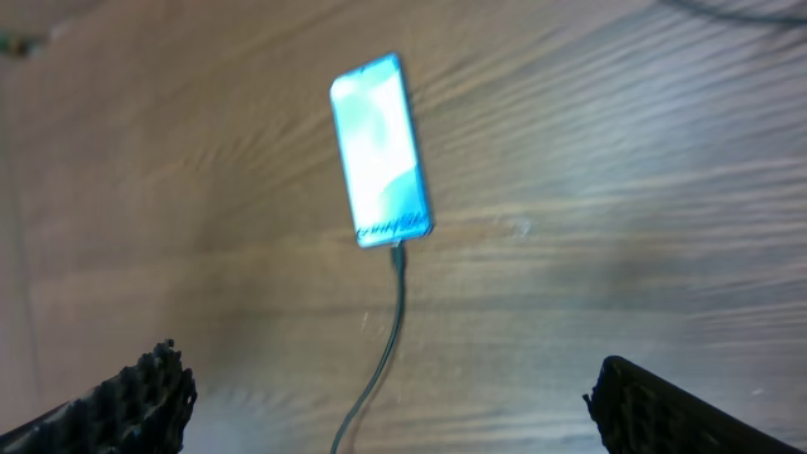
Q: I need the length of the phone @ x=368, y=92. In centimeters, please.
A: 15.7 cm or so.
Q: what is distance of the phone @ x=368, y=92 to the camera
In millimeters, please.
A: Maybe 357 mm.
